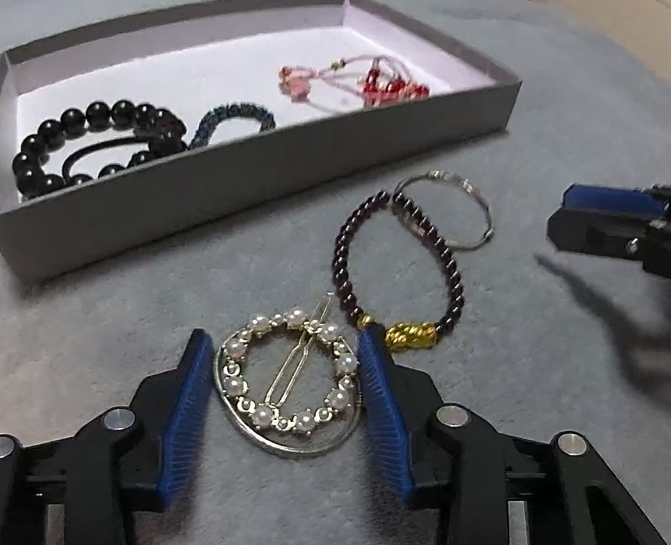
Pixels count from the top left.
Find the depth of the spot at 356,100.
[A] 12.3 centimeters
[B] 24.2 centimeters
[B]
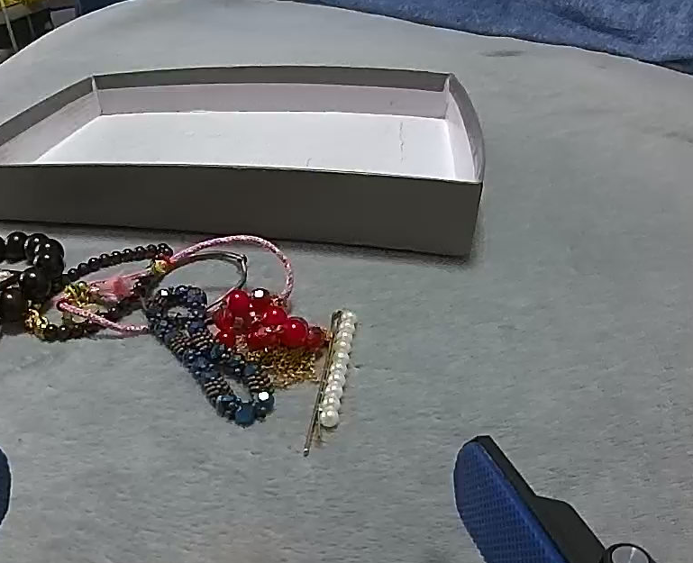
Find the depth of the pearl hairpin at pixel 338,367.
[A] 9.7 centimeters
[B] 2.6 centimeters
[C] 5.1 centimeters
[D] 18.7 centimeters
[D]
